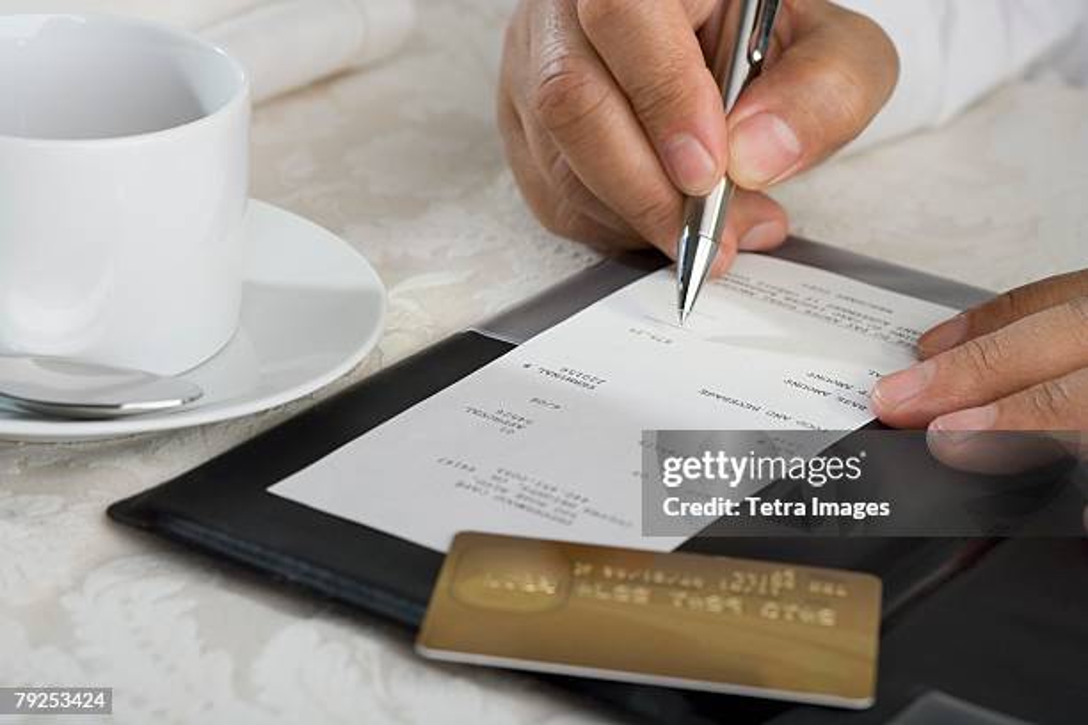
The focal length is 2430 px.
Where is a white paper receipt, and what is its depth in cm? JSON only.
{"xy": [612, 395], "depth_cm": 53.3}
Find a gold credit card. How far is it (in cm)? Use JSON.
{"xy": [658, 619], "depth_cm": 45.5}
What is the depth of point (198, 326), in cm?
52.9
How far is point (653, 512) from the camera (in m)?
0.487
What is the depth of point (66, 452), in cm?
51.7
